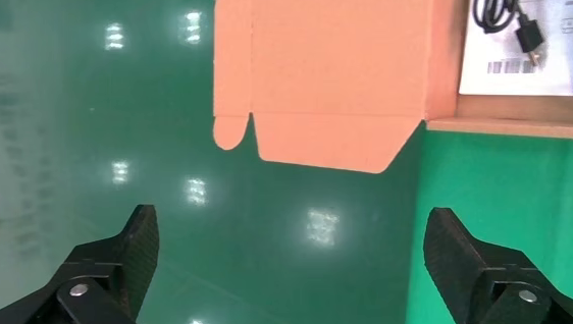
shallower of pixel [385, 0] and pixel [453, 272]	Pixel [453, 272].
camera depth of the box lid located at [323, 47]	0.389 m.
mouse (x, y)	Can't see any mouse.
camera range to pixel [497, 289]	0.116 m.
